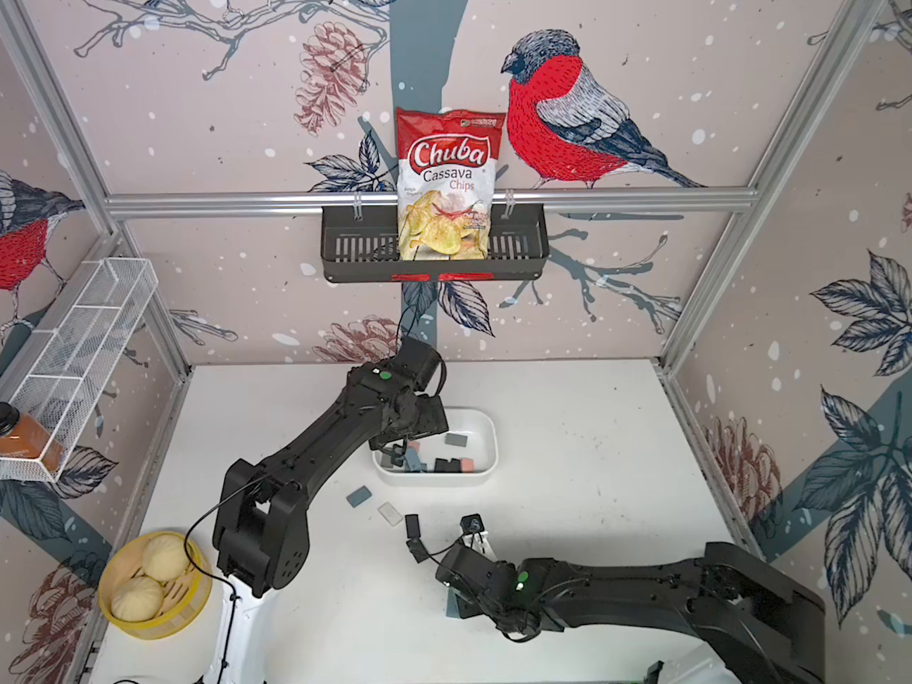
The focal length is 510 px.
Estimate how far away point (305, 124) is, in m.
0.88
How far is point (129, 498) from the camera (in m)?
1.05
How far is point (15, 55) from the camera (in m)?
0.75
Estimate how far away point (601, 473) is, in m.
1.06
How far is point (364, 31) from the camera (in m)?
0.78
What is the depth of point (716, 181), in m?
0.96
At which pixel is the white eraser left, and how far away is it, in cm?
(386, 509), 97.8 cm
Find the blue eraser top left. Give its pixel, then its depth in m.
(359, 495), 0.999 m
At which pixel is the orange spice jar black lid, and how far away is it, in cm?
(7, 430), 60.3 cm
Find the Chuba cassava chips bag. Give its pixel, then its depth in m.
(447, 160), 0.864 m
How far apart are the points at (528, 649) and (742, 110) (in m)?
0.96
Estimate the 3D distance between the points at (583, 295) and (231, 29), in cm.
84.3
